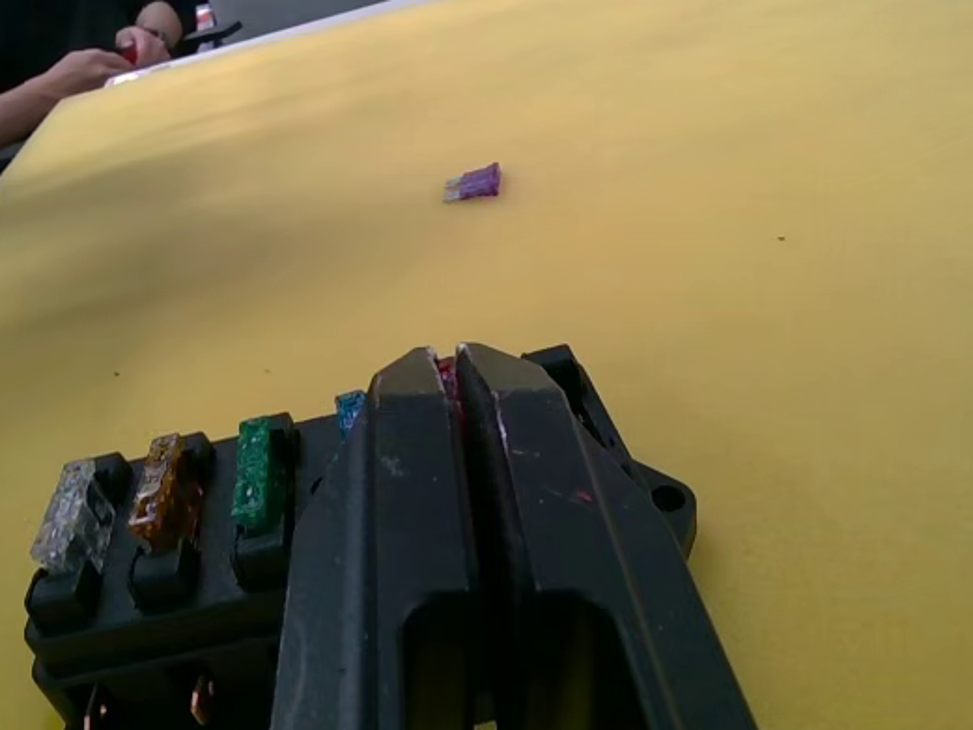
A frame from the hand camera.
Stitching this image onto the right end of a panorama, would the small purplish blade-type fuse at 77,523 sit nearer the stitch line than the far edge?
Yes.
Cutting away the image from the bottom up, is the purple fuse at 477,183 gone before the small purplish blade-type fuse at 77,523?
No.
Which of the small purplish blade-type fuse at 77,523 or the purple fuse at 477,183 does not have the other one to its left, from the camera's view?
The small purplish blade-type fuse.
